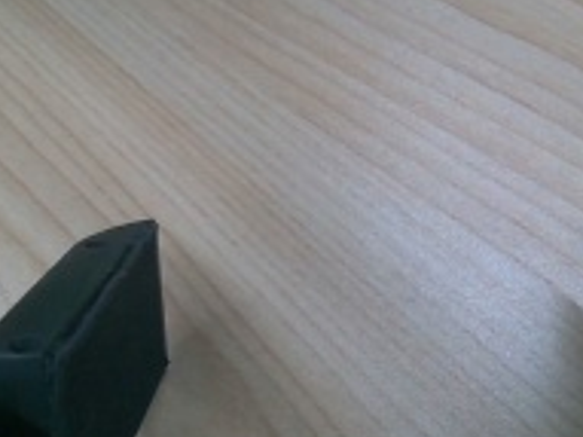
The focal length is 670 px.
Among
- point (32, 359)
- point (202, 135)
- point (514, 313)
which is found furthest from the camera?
point (202, 135)

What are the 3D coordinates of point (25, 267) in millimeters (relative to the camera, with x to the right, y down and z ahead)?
(-44, 8, 113)

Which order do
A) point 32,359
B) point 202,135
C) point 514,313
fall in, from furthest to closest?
point 202,135 > point 514,313 > point 32,359

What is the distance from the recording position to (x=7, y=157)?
12.5cm

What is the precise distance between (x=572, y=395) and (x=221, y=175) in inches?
2.72

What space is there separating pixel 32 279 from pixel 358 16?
0.272 ft

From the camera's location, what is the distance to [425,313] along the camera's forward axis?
104 mm

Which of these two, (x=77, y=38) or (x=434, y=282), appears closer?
(x=434, y=282)

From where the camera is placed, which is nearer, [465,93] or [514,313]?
[514,313]

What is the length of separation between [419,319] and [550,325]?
0.021 m

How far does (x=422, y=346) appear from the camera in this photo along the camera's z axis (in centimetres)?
10.1

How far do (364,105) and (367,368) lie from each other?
0.053 metres

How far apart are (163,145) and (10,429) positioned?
0.235ft

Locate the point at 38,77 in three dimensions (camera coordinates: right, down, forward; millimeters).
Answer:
(-50, -28, 135)

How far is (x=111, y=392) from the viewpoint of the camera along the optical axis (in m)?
0.072

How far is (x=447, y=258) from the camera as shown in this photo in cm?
11.0

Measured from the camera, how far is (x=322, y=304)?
0.106 metres

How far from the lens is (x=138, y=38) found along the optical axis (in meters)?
0.140

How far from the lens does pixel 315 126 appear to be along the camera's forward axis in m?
0.126

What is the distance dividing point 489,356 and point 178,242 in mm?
54

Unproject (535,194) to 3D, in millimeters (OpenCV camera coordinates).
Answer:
(44, -4, 116)

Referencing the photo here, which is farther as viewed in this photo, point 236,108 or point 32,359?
point 236,108

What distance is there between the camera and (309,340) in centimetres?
10.3
